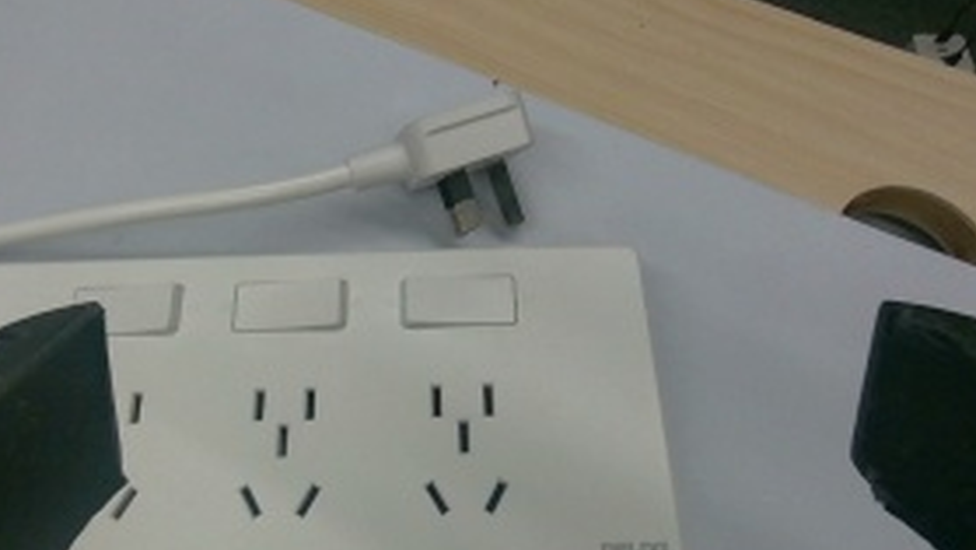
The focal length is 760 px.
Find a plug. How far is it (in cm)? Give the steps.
Location: (453, 148)
Opposite edges: (428, 116), (470, 228)
Size in pixels = √((470 - 428)² + (228 - 116)²) = 120 px
Physical size ≈ 3.4 cm
Distance = focal length × physical size / size in pixels = 760 × 3.4 / 120 = 21.5 cm
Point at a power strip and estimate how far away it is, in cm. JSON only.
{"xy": [390, 408], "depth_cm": 18.7}
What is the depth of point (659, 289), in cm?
22.4
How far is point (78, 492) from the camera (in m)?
0.08
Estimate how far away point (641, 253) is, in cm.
22.9
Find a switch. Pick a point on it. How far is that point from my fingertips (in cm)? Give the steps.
Where the fingertips would meet: pixel (471, 323), depth ≈ 11.2 cm
Switch: pixel (467, 299), depth ≈ 19.8 cm
Ahead = object depth - fingertip depth = 19.8 - 11.2 = 8.6 cm
Right of the fingertips ≈ 0.6 cm
Down from the fingertips ≈ -0.1 cm
Straight-line distance = √(ahead² + right² + down²) = √(8.6² + 0.6² + (-0.1)²) = 8.6 cm
